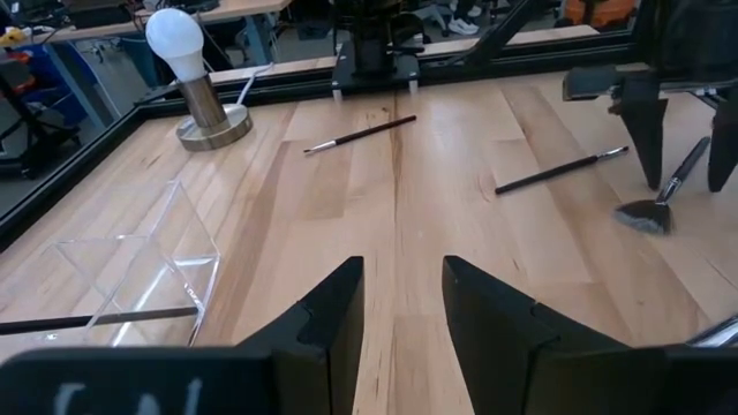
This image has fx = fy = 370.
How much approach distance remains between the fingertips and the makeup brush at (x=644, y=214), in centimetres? 16.8 centimetres.
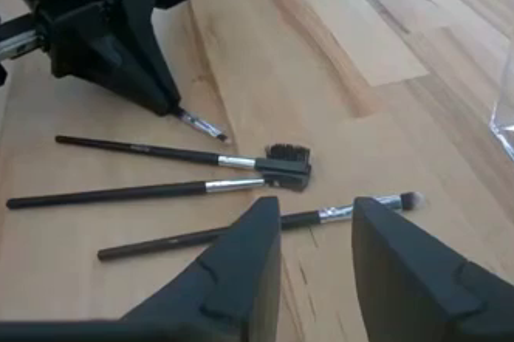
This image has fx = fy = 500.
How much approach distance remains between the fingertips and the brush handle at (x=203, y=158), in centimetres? 15.6 centimetres.
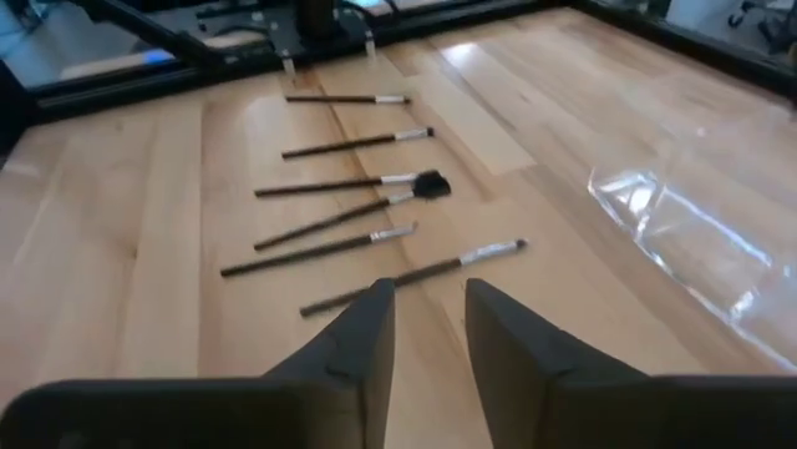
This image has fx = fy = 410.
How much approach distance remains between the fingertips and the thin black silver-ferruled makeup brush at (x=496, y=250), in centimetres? 15.2 centimetres.
